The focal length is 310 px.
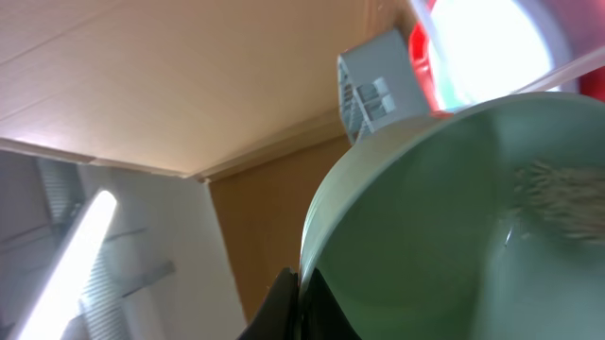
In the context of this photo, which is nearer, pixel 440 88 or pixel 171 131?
pixel 440 88

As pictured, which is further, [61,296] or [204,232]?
[204,232]

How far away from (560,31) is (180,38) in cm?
48.6

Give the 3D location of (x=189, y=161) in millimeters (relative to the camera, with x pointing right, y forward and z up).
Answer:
(-363, 1010, 27)

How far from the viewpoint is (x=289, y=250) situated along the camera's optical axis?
1104 mm

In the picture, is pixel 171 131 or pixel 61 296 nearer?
pixel 171 131

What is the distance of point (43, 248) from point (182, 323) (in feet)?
3.16

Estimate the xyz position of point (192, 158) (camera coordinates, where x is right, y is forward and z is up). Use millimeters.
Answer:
(-348, 995, 36)

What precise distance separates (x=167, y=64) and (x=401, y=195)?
0.54 metres

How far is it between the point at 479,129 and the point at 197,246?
227.3 cm

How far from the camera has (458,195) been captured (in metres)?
0.12

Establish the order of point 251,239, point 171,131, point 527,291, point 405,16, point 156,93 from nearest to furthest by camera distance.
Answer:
point 527,291 < point 405,16 < point 156,93 < point 171,131 < point 251,239

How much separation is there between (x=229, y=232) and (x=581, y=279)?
1.12 metres

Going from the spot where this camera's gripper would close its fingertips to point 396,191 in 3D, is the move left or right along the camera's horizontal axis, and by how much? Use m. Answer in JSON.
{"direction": "right", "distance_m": 0.039}

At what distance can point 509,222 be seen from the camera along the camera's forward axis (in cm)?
12.5

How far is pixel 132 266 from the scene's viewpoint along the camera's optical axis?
208.8 centimetres

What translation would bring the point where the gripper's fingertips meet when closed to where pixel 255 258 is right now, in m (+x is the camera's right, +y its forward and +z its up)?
(-0.159, 1.021, -0.290)

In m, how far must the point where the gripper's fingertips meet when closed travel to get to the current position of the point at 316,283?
0.02

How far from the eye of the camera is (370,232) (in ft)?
0.42

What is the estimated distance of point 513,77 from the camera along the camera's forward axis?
258 mm

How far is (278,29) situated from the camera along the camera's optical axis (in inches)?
22.47

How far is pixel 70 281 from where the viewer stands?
57.78 inches

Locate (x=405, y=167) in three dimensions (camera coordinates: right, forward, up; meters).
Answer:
(0.040, 0.117, 0.001)

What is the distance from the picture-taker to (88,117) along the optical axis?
0.59 m

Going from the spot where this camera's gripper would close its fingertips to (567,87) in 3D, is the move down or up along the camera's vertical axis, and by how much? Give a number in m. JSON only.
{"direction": "up", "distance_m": 0.093}

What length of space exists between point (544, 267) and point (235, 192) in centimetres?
110.9

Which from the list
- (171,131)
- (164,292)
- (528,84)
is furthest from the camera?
(164,292)
